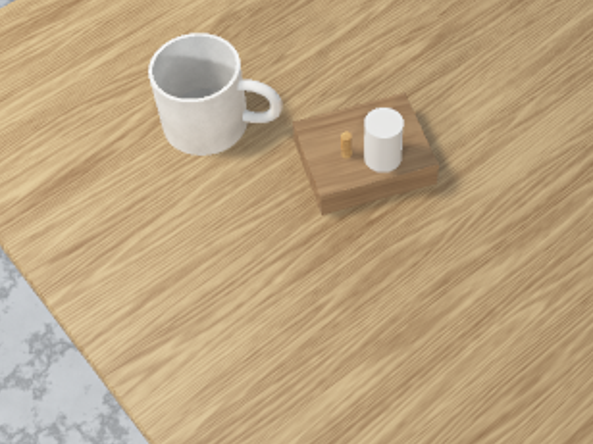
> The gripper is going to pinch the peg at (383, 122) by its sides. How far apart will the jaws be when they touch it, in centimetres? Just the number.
3.2
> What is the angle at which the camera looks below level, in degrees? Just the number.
57
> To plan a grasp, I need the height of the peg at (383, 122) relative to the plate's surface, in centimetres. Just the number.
4.8
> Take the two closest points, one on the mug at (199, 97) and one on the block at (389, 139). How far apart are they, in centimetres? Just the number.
1.3
